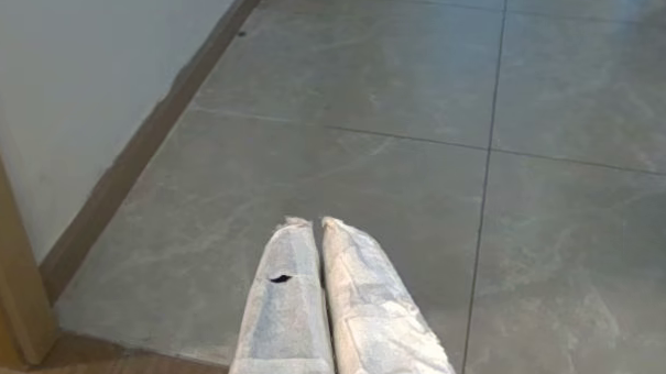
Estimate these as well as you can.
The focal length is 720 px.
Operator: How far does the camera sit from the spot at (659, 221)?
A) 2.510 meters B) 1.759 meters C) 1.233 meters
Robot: C
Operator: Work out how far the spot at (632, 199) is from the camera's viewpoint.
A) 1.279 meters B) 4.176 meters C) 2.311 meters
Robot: A
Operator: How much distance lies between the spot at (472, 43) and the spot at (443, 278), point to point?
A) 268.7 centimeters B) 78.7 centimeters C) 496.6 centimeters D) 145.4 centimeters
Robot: B
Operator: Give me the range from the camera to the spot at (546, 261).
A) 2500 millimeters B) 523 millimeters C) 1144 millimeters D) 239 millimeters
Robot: C
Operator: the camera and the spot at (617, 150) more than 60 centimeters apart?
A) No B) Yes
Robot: B
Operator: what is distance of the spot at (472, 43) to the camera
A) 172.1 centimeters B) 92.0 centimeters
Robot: A
